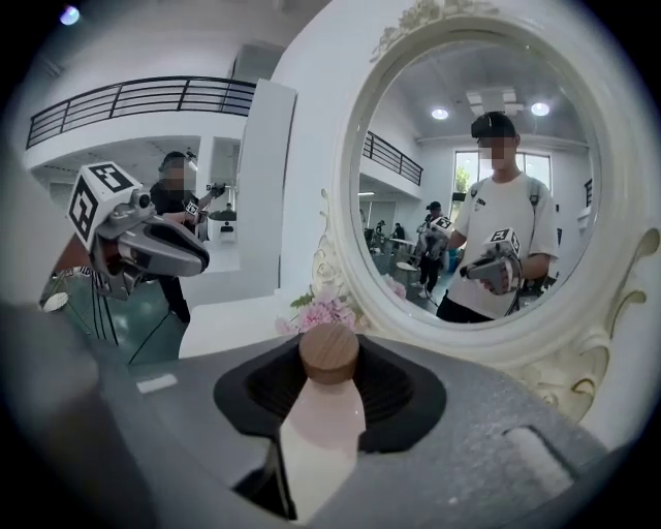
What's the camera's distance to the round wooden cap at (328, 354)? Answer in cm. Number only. 8.1
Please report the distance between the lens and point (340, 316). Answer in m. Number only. 0.292
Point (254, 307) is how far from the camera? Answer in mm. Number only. 538
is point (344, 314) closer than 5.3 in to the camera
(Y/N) N
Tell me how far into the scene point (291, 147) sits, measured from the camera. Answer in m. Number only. 0.729
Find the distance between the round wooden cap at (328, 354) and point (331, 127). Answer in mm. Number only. 549
